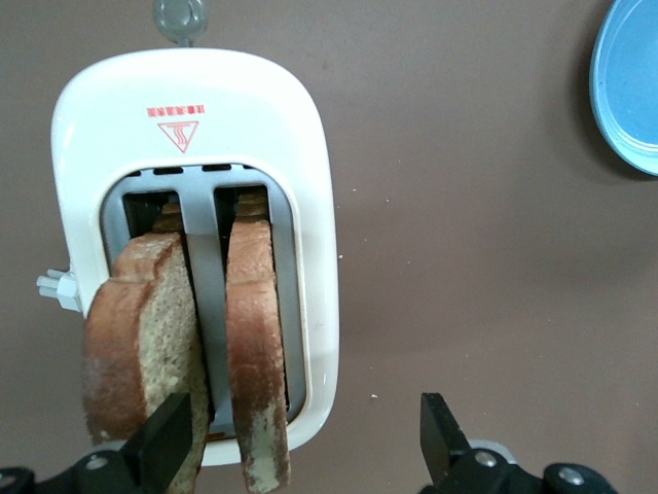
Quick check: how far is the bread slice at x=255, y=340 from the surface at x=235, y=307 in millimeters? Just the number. 13
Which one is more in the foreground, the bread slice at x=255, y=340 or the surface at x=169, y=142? bread slice at x=255, y=340
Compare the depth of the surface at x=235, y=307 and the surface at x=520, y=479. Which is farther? surface at x=235, y=307
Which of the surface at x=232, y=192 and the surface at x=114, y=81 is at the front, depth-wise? surface at x=114, y=81
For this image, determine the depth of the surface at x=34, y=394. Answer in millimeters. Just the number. 369
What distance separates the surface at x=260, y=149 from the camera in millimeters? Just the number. 181
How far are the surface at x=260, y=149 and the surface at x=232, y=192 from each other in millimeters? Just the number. 34
